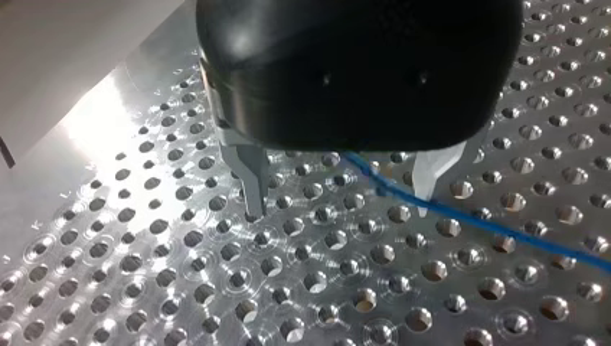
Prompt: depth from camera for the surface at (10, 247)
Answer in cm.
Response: 21.1 centimetres

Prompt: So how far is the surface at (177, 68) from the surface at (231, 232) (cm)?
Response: 13.7 centimetres

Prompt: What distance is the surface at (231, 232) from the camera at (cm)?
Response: 19.2 centimetres

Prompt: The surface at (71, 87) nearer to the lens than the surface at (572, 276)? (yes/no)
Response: no

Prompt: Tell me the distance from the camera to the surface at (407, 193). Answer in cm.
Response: 18.7 centimetres

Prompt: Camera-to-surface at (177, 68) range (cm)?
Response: 27.8 centimetres

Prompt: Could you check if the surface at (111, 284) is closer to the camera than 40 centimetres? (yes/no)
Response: yes

